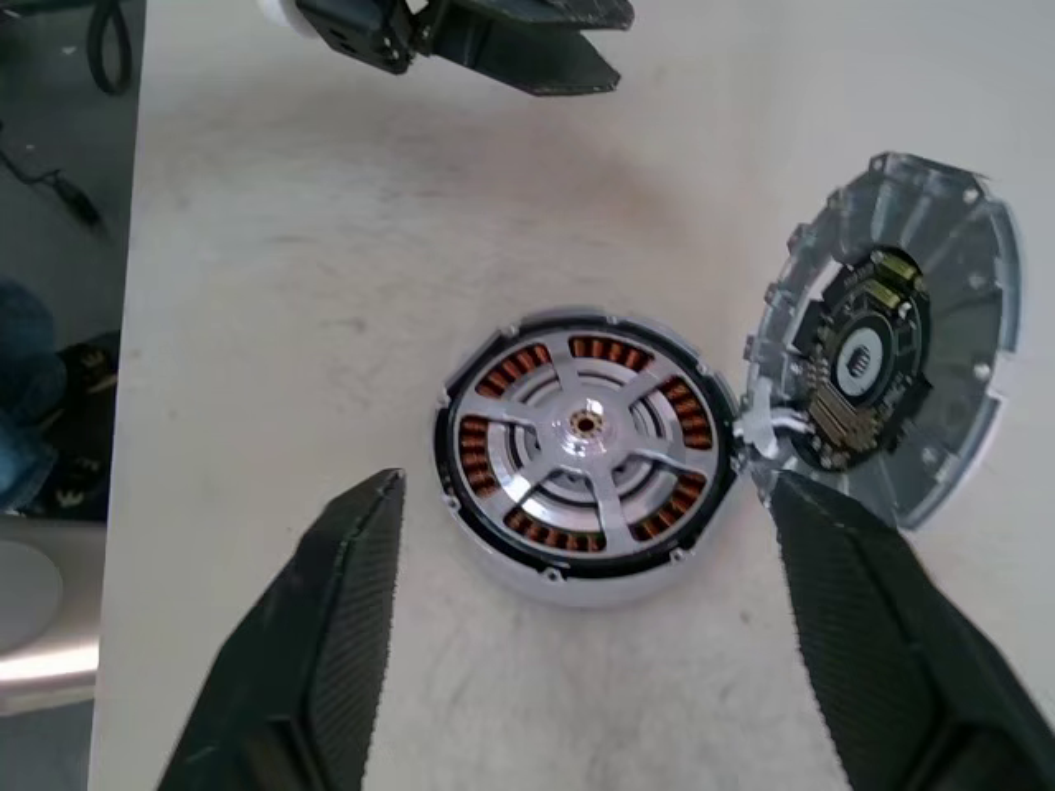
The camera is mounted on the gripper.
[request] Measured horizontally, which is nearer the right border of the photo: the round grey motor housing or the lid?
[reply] The lid.
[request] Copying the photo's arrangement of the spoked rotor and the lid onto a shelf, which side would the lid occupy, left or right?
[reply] Right.
